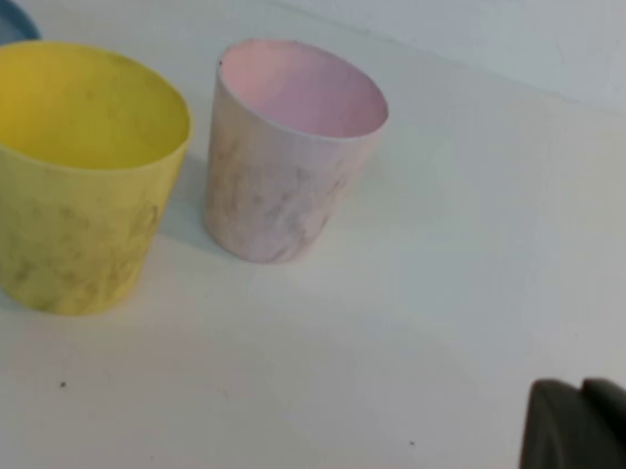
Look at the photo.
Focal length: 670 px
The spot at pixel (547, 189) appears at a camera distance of 21.7 inches.
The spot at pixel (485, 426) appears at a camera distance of 13.7 inches.
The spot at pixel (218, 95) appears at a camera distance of 12.6 inches.
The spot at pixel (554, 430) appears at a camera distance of 3.8 inches.
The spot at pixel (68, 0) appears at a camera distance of 21.5 inches.
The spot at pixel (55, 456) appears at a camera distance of 10.6 inches.
